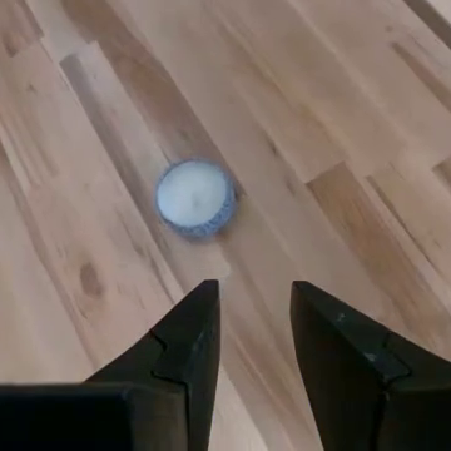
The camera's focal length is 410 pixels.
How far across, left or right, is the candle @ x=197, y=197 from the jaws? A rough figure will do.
left by 3 centimeters
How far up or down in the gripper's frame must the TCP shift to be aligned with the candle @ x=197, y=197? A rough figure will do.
down by 4 centimeters
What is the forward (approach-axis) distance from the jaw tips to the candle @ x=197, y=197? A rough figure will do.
21 centimeters
